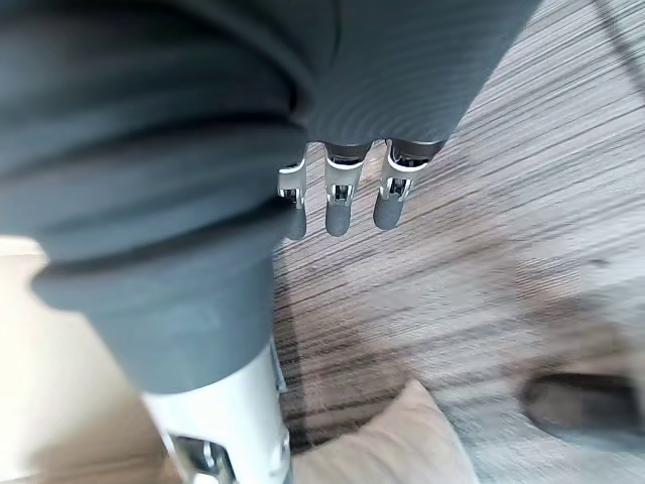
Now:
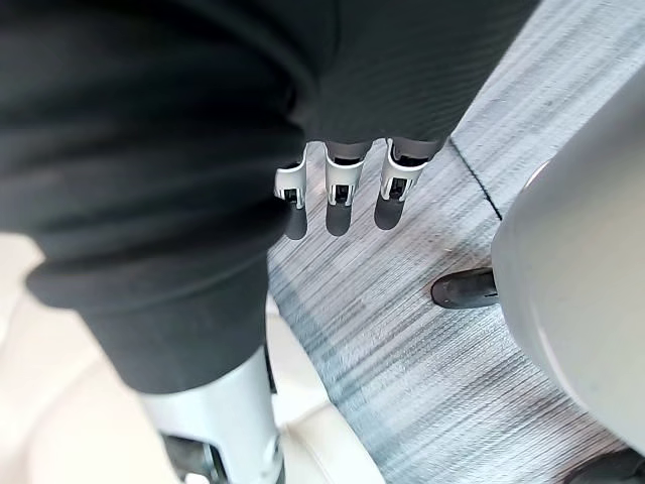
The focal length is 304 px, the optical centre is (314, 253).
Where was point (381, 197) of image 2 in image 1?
on the gripper
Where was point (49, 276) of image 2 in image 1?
on the gripper
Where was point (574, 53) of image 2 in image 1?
out of view
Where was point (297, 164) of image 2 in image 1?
on the gripper
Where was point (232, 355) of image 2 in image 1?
on the gripper
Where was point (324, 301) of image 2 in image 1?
[311, 273]
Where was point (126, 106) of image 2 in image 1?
on the gripper
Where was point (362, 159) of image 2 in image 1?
on the gripper
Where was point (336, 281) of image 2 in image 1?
[335, 255]
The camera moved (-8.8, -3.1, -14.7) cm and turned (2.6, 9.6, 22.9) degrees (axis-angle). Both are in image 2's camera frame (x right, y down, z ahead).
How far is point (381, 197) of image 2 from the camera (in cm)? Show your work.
Match in image 1: it moves with the camera, so can't triangulate
Depth ~ 16.3 cm
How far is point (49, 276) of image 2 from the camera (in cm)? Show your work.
Match in image 1: it moves with the camera, so can't triangulate
Depth ~ 4.7 cm
